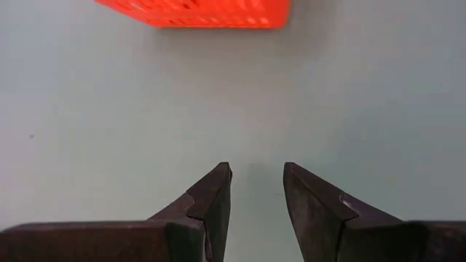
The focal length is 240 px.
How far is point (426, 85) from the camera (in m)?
0.116
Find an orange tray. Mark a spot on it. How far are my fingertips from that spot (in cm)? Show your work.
Where the fingertips would meet: at (257, 173), depth ≈ 11.0 cm
Orange tray: at (198, 12), depth ≈ 11.5 cm
Forward = object depth - fingertip depth = 11.5 - 11.0 = 0.5 cm
Right of the fingertips ≈ -2.8 cm
Down from the fingertips ≈ -7.8 cm
Straight-line distance = sqrt(forward^2 + right^2 + down^2) = sqrt(0.5^2 + (-2.8)^2 + (-7.8)^2) = 8.3 cm
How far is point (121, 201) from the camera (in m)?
0.157
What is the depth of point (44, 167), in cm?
17.5
